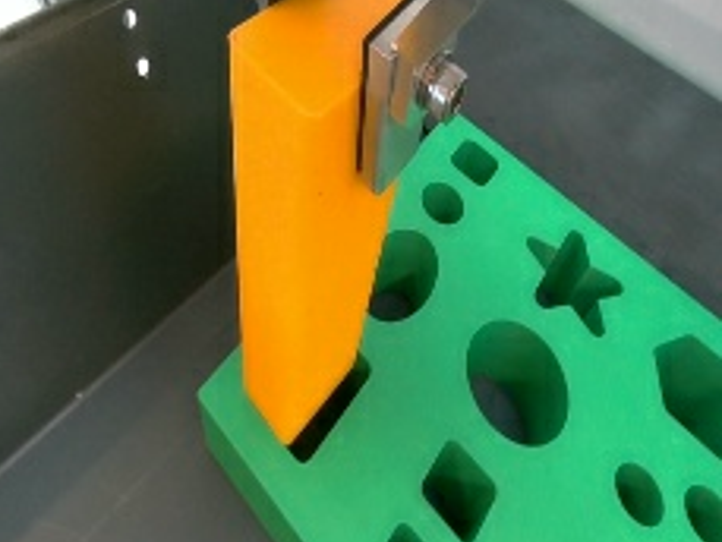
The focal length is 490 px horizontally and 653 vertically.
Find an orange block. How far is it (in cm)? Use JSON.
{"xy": [310, 231], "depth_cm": 13.5}
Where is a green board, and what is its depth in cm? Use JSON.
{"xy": [528, 423], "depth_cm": 28.4}
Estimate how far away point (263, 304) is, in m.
0.167
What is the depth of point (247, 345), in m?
0.194
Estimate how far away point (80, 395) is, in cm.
27.8
